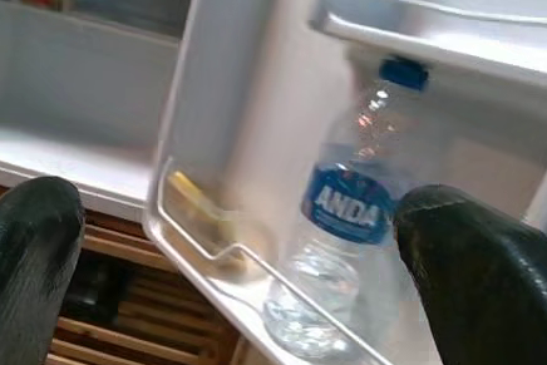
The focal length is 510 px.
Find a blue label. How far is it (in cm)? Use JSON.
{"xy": [344, 203], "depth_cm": 30.5}
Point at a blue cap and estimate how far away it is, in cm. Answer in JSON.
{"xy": [408, 73], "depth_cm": 29.1}
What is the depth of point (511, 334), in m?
0.068
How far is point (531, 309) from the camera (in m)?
0.064
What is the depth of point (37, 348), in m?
0.080
